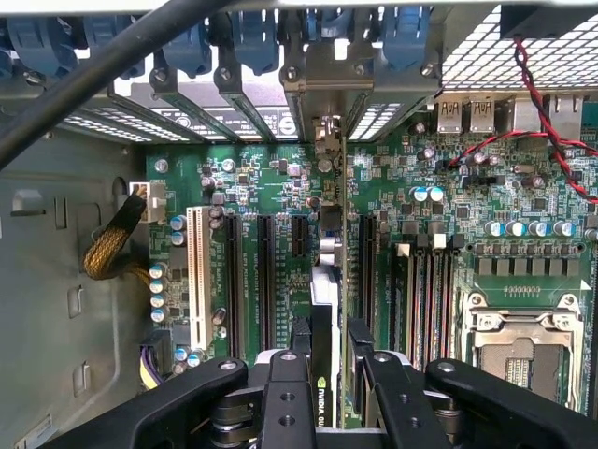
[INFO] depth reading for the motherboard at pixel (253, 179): 22.2 cm
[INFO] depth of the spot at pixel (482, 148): 21.0 cm
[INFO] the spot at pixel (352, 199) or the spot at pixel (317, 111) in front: The spot at pixel (317, 111)
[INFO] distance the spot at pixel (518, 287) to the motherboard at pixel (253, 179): 17.3 cm
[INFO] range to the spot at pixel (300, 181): 22.2 cm
